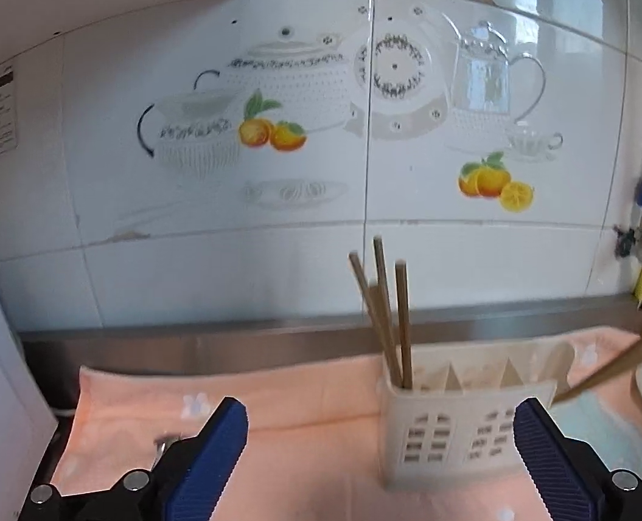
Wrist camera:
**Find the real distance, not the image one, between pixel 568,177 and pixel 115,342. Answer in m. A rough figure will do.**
roughly 0.58 m

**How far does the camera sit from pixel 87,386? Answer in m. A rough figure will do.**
roughly 0.40 m

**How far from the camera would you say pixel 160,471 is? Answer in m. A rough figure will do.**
roughly 0.07 m

